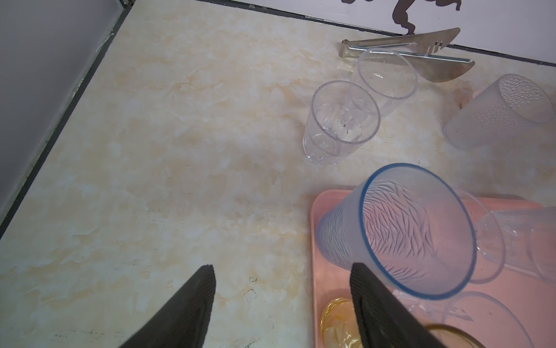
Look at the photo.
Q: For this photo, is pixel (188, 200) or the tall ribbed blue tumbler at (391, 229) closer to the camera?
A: The tall ribbed blue tumbler at (391, 229).
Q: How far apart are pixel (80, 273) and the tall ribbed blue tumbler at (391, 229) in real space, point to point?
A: About 344mm.
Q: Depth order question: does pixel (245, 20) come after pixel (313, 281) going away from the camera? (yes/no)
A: Yes.
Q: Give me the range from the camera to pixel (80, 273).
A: About 216mm.
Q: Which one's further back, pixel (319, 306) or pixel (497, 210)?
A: Pixel (497, 210).
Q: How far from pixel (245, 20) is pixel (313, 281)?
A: About 449mm.
